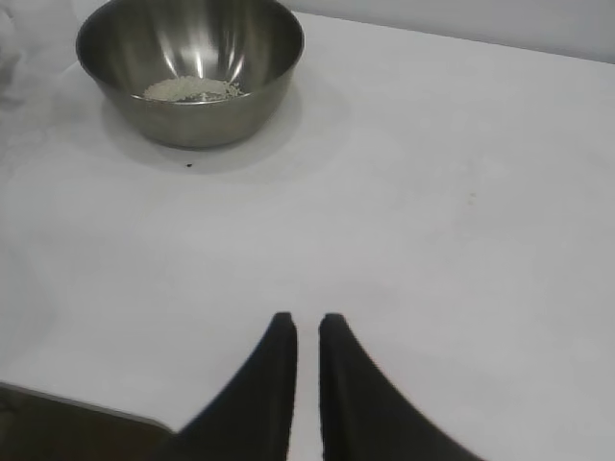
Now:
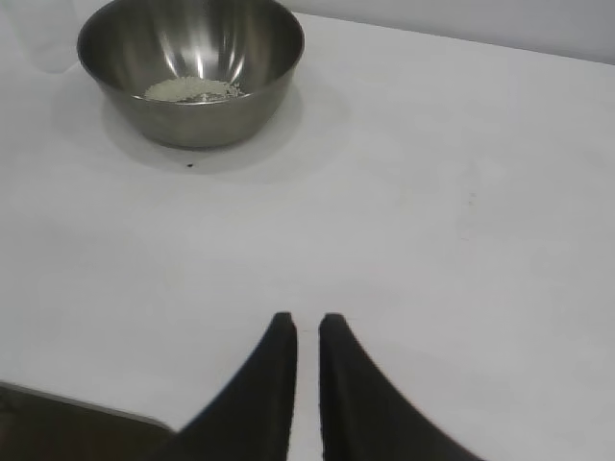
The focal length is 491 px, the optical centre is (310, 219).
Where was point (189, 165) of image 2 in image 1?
[188, 165]
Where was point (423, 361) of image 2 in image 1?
[422, 361]
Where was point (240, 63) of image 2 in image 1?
[240, 63]
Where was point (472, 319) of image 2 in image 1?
[472, 319]
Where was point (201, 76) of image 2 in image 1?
[200, 75]
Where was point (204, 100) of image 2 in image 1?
[203, 99]
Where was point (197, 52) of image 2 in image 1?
[197, 51]
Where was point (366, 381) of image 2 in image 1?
on the gripper
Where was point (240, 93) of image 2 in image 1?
[240, 93]
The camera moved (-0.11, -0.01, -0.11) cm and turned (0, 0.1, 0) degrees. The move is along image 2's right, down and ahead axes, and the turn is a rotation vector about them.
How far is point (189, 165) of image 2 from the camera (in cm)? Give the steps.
Same point in image 1: (188, 165)
Lens distortion: small
Corrected for the turn = (188, 165) rotated by (0, -0.1, 0) degrees = (187, 165)
Parallax in x = 187 − 189 = -2 px, too small to triangulate
Depth by eye ≈ 47.7 cm
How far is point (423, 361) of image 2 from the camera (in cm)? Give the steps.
Same point in image 1: (422, 361)
Lens distortion: small
Corrected for the turn = (422, 361) rotated by (0, -0.1, 0) degrees = (421, 361)
Parallax in x = 421 − 423 = -2 px, too small to triangulate
Depth by eye ≈ 35.7 cm
